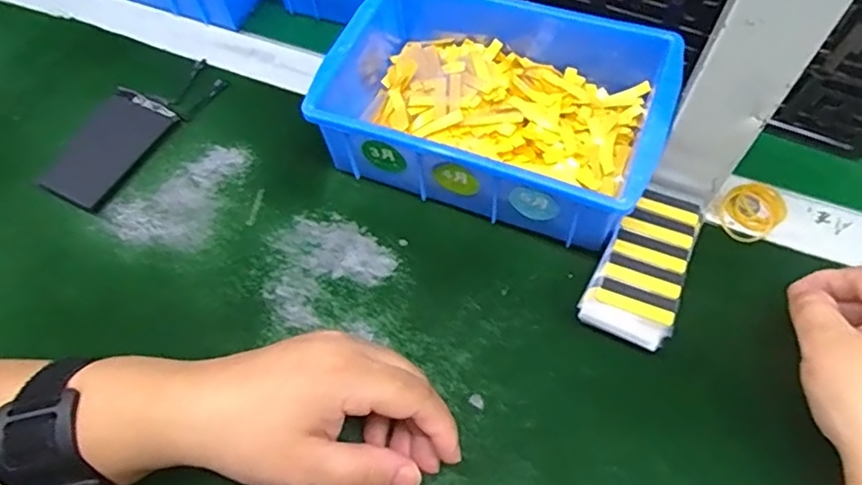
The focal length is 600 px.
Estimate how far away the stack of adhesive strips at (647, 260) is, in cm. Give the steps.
Edges: (679, 198), (619, 338)
True span: about 8.7 cm
Span in the image = sqrt((679 - 619)^2 + (338 - 198)^2) = 152 px
Depth = focal length * true span / span in the image = 600 * 8.7 / 152 = 34.3 cm
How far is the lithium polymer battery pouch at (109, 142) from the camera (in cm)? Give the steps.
Edges: (151, 100), (62, 197)
True span: about 9.0 cm
Span in the image = sqrt((151 - 62)^2 + (197 - 100)^2) = 132 px
Depth = focal length * true span / span in the image = 600 * 9.0 / 132 = 40.9 cm
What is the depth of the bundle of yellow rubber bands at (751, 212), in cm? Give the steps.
Edges: (716, 210), (787, 211)
True span: about 4.4 cm
Span in the image = sqrt((787 - 716)^2 + (211 - 210)^2) = 71 px
Depth = focal length * true span / span in the image = 600 * 4.4 / 71 = 37.2 cm
